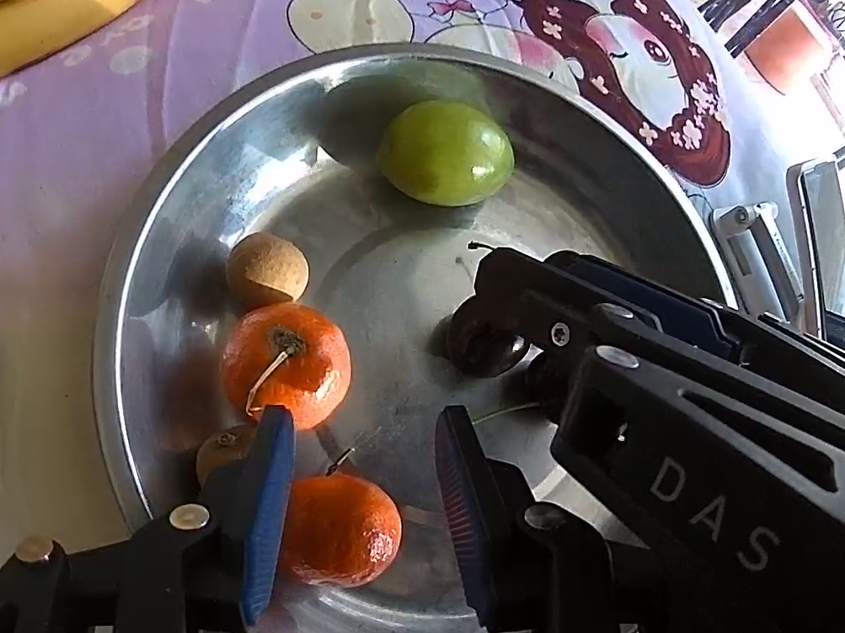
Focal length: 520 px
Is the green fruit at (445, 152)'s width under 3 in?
yes

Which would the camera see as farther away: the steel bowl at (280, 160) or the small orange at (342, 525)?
the steel bowl

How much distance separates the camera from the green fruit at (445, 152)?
roughly 170 mm

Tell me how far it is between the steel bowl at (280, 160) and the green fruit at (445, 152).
roughly 57 mm

